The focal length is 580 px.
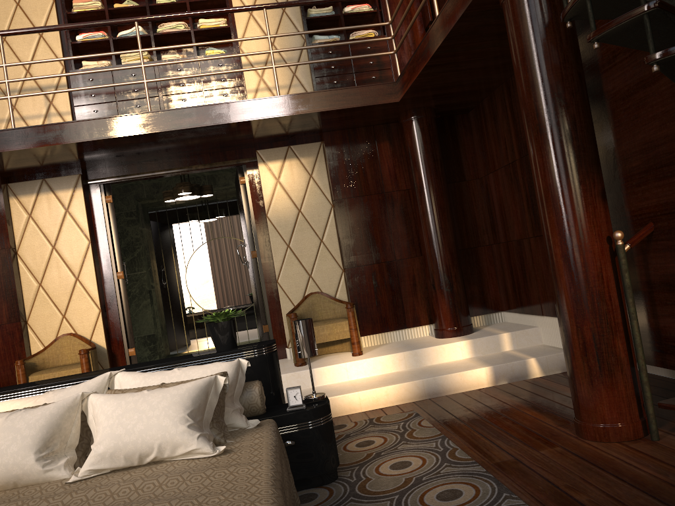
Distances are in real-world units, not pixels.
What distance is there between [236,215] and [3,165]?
285 centimetres

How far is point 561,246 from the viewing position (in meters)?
2.71

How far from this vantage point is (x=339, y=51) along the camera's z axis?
17.6ft

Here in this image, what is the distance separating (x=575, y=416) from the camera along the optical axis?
9.18 feet

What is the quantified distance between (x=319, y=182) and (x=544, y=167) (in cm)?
273

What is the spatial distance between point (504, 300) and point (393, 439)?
238cm

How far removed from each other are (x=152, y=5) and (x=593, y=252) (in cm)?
445

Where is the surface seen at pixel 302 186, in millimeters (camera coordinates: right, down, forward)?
(-308, -595, 5195)

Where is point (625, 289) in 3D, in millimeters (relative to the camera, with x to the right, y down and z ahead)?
(1279, 163, 2598)

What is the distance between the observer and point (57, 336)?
4885mm

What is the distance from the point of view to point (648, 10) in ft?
6.33

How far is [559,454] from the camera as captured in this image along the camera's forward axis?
2.59 metres

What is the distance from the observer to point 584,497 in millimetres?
2131

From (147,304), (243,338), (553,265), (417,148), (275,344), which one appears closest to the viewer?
(553,265)

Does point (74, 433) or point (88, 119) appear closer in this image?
point (74, 433)

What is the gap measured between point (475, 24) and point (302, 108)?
160 centimetres

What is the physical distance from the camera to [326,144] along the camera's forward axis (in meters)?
5.15

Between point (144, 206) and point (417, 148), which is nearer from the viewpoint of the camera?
point (417, 148)

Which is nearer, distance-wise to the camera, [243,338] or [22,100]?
[22,100]

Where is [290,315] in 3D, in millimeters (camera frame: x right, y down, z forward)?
(-373, 493, 4631)

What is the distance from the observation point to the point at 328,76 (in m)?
5.34

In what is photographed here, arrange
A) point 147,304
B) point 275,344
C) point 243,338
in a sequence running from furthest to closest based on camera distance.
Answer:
point 243,338 → point 147,304 → point 275,344

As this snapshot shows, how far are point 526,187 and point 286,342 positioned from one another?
7.83ft
